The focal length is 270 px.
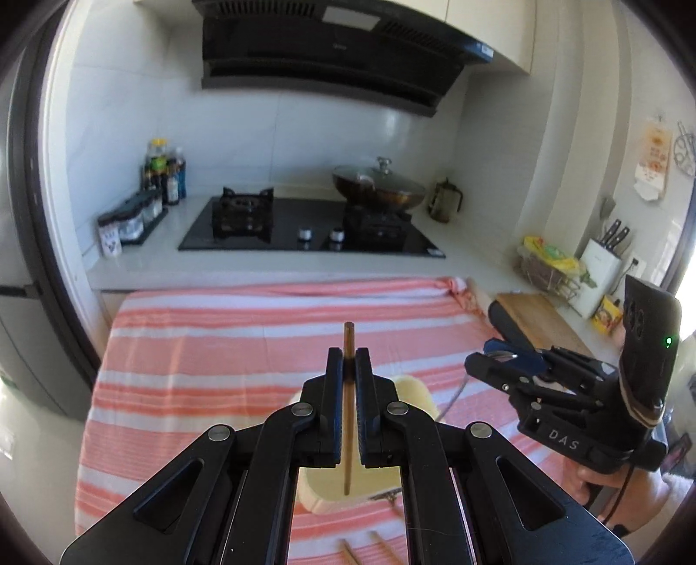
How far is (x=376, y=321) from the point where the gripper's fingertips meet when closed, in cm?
44.6

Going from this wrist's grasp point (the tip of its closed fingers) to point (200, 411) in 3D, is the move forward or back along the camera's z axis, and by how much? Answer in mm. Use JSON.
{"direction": "forward", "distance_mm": 195}

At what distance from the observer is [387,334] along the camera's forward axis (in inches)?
21.49

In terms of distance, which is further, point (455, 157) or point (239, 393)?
point (455, 157)

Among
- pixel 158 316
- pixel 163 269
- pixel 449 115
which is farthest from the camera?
pixel 449 115

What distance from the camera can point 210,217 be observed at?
0.73 meters

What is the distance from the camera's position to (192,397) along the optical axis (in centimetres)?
34.2

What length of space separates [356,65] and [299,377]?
3.061ft

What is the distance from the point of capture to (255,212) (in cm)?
73.1

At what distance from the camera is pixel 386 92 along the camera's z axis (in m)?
0.80

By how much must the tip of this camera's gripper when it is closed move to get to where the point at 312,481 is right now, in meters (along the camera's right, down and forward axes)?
(-0.029, 0.137, 0.061)

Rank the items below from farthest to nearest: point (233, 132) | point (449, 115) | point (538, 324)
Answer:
1. point (449, 115)
2. point (233, 132)
3. point (538, 324)

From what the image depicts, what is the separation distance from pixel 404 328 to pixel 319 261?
249 millimetres

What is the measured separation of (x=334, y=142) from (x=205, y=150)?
1.674 ft

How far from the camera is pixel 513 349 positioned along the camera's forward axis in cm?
18.4

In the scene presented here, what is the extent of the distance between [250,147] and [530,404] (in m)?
1.08

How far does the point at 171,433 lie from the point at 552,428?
425 millimetres

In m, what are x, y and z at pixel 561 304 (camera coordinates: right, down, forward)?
(0.732, 0.056, 0.695)

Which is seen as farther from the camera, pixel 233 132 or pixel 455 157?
pixel 455 157

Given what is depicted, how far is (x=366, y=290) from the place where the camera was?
0.61m

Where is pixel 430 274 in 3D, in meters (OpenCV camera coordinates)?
(0.221, -0.034, 0.680)

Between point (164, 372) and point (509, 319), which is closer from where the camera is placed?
point (164, 372)

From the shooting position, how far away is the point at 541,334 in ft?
1.66

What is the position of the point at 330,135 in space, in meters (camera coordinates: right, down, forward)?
(-0.059, -0.598, 0.934)

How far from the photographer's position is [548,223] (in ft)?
2.60

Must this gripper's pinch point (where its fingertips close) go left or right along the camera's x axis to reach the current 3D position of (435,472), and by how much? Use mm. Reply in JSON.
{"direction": "right", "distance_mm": 21}

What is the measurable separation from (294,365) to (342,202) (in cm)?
76.9
